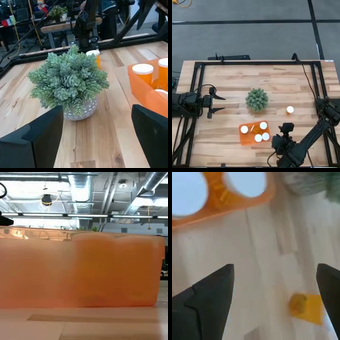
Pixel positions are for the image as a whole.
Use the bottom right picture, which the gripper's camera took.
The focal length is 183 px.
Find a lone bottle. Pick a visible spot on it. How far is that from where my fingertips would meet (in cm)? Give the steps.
Where the fingertips would meet: at (276, 270), depth ≈ 10.9 cm
Lone bottle: at (306, 305), depth ≈ 26.2 cm
Ahead = object depth - fingertip depth = 26.2 - 10.9 = 15.3 cm
Right of the fingertips ≈ 5.9 cm
Down from the fingertips ≈ 7.8 cm
Total distance = √(ahead² + right² + down²) = √(15.3² + 5.9² + 7.8²) = 18.2 cm
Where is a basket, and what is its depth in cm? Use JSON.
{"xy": [207, 212], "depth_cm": 20.7}
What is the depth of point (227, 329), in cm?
21.1
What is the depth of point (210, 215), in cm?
20.5
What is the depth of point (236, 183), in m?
0.161
